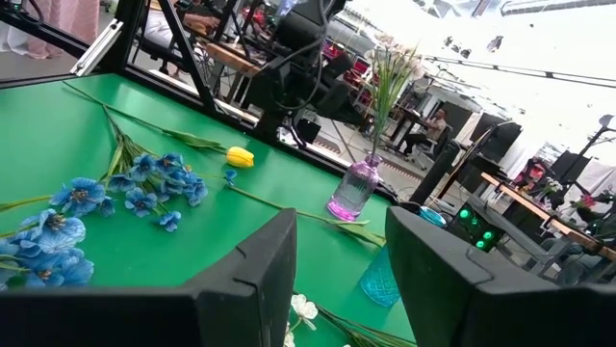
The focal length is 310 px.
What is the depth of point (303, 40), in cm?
51.2
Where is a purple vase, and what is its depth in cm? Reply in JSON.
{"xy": [358, 184], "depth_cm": 56.2}
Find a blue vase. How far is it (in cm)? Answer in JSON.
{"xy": [377, 282], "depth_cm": 40.0}
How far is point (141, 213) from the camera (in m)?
0.339
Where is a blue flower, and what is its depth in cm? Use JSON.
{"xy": [140, 202], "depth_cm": 34.0}
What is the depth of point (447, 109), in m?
5.048
